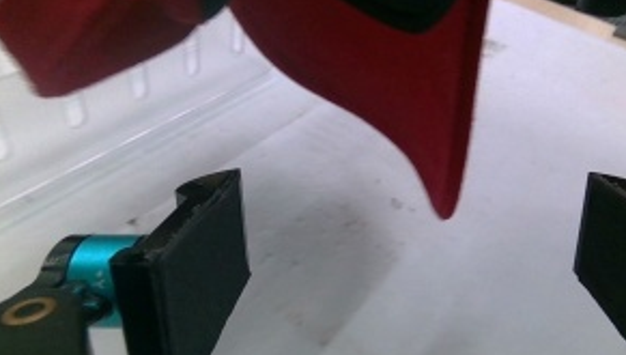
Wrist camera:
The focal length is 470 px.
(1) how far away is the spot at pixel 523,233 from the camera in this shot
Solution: About 0.270 meters
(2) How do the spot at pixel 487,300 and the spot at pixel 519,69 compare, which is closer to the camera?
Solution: The spot at pixel 487,300
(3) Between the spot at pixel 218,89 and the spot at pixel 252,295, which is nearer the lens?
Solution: The spot at pixel 252,295
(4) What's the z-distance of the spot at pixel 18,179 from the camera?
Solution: About 0.260 meters
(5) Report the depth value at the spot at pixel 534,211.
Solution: About 0.283 meters
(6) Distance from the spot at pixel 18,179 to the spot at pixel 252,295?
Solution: About 0.139 meters
